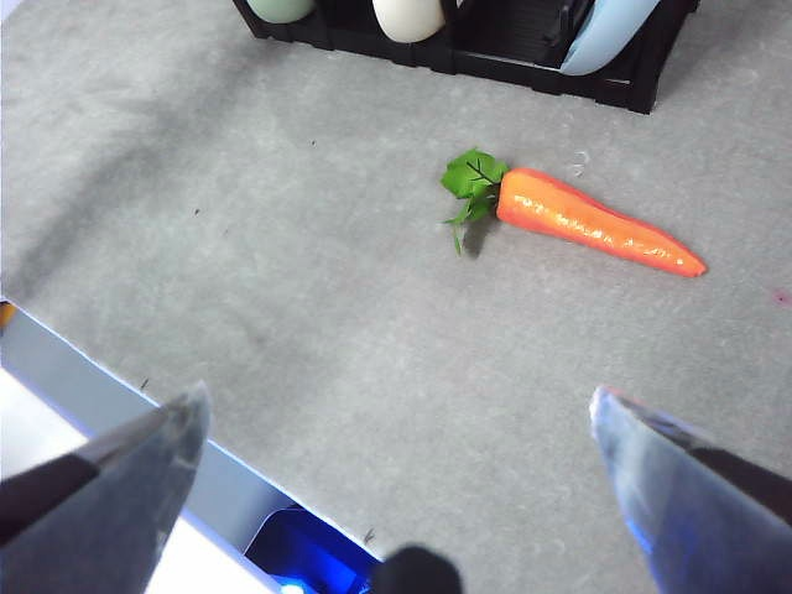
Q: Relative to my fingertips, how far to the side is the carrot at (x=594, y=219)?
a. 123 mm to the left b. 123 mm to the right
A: b
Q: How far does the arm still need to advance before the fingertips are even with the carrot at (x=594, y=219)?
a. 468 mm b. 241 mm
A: b
